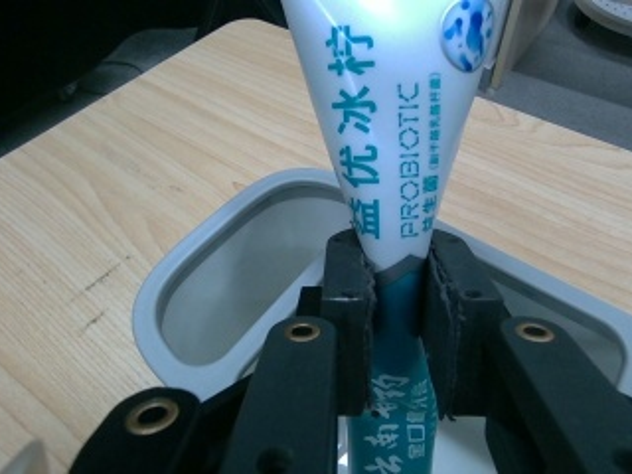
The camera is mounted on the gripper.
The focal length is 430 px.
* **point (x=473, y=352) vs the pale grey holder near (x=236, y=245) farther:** The pale grey holder near (x=236, y=245)
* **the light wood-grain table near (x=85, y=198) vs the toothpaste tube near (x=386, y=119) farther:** The light wood-grain table
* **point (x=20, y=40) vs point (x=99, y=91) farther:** Point (x=99, y=91)
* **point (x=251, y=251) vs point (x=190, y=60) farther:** Point (x=190, y=60)
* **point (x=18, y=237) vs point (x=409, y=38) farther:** Point (x=18, y=237)
